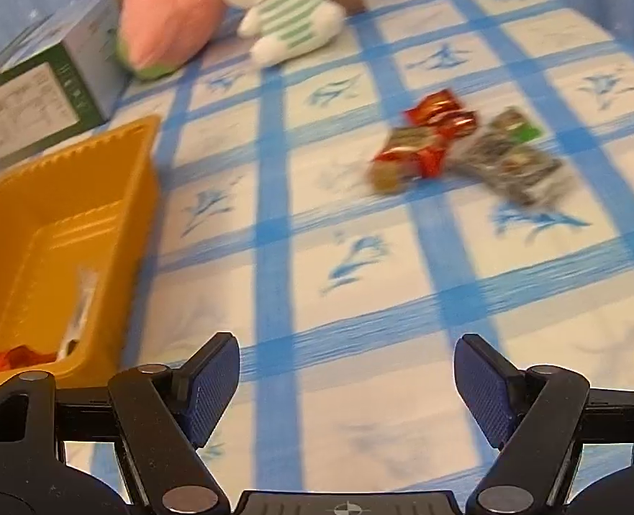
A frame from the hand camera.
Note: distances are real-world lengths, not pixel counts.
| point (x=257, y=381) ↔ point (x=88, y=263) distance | 22.7 cm. |
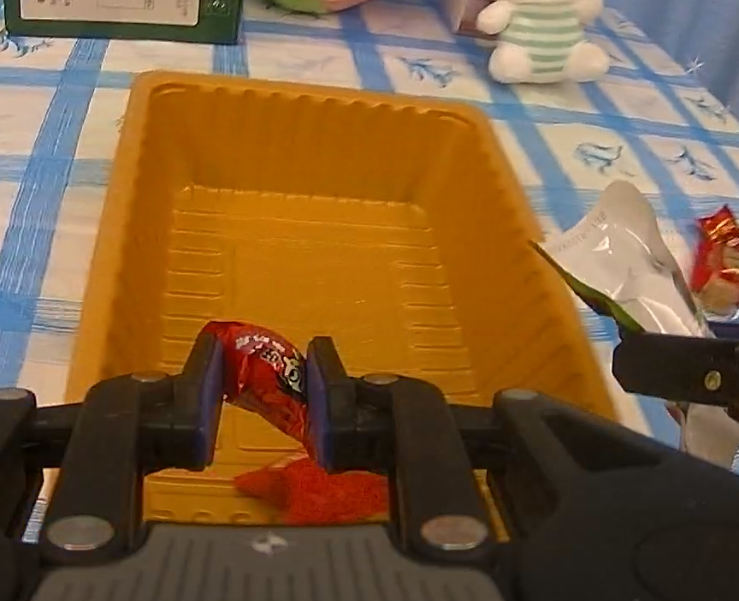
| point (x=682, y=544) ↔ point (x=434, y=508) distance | 2.9 cm. |
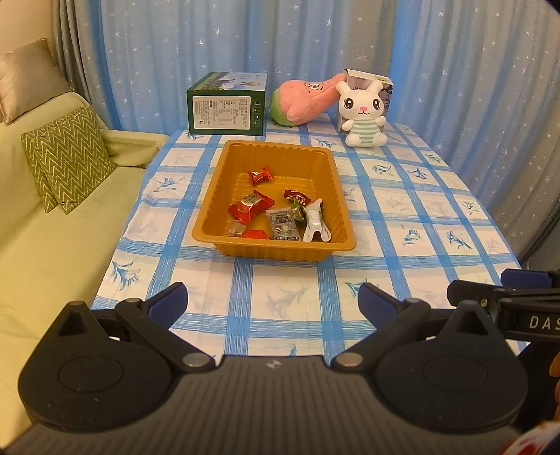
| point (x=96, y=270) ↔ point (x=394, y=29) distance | 132.2 cm. |
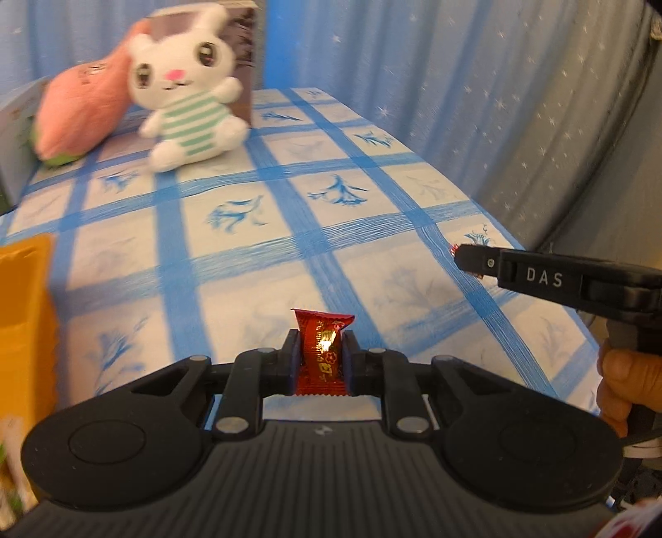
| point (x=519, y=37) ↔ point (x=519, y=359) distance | 80.2 cm. |
